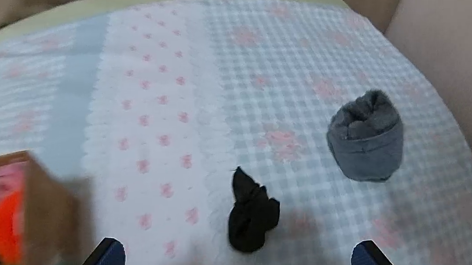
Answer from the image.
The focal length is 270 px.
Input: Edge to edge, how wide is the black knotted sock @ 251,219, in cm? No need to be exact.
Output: 4cm
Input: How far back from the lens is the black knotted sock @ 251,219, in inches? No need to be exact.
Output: 9in
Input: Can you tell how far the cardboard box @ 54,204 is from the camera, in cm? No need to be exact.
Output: 18cm
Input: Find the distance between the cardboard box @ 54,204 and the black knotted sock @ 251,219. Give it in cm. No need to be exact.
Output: 17cm
